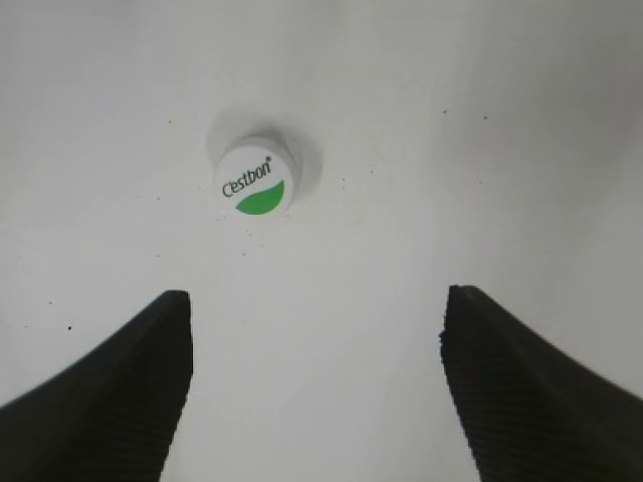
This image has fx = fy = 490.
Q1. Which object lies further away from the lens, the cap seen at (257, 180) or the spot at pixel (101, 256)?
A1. the spot at pixel (101, 256)

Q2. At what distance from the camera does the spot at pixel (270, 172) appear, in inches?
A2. 6.8 inches

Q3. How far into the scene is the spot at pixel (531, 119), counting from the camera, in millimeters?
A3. 165 millimeters

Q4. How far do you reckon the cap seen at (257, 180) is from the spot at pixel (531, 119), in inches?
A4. 3.7 inches

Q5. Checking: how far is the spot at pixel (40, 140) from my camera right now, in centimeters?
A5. 19.1 centimeters

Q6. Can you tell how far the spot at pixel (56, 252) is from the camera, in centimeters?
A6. 21.1 centimeters

